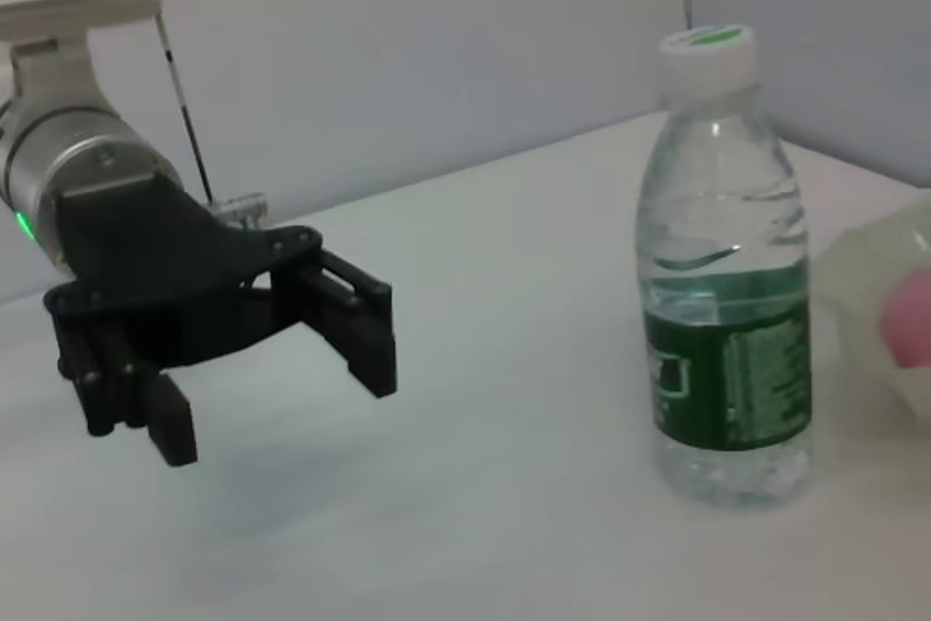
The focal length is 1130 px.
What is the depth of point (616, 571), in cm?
42.2
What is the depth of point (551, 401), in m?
0.545
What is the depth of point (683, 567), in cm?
41.7
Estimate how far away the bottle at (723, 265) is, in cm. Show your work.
Physical size ~ 17.9 cm
Edge pixels: (720, 27), (727, 502)
Apparent size = sqrt((727 - 720)**2 + (502 - 27)**2) = 475 px
Distance = focal length * physical size / apparent size = 1130 * 17.9 / 475 = 42.6 cm
